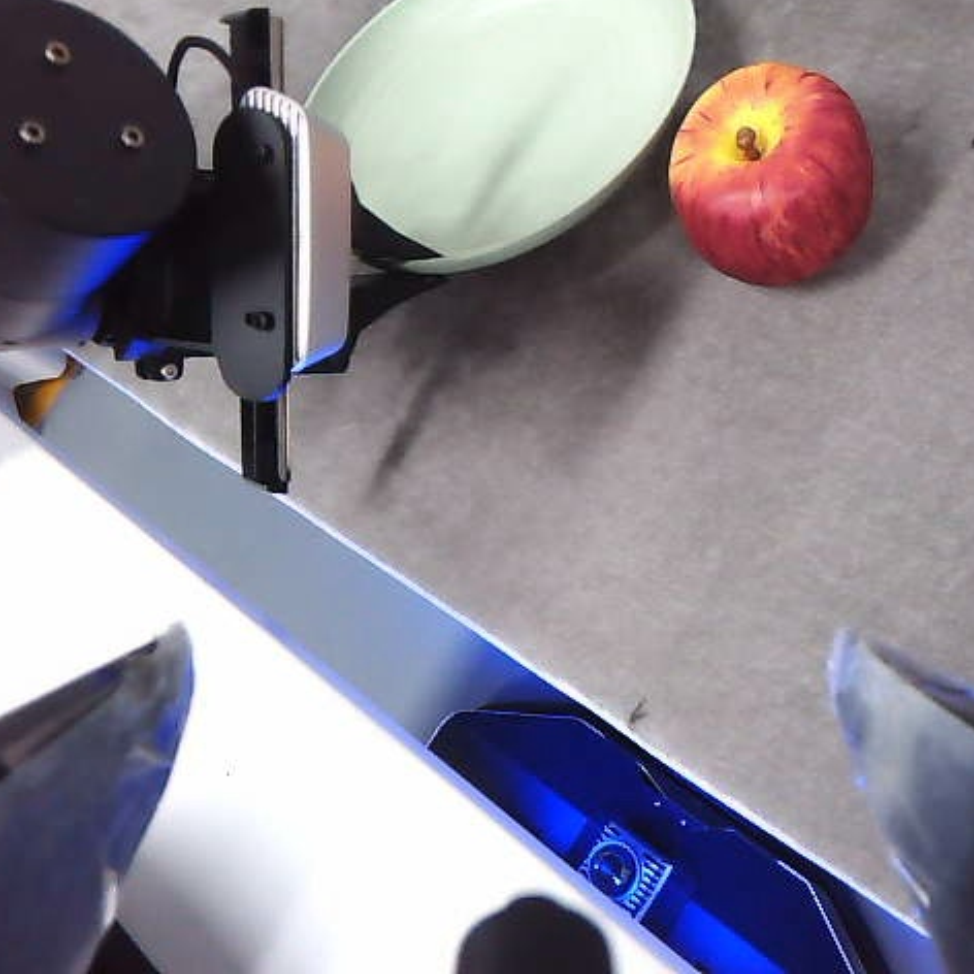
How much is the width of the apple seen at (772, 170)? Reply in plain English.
Best guess: 6.8 centimetres.
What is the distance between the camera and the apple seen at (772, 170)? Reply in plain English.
Maybe 31.3 centimetres.
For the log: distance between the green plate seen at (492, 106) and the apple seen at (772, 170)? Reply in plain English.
About 19.6 centimetres, straight-line.
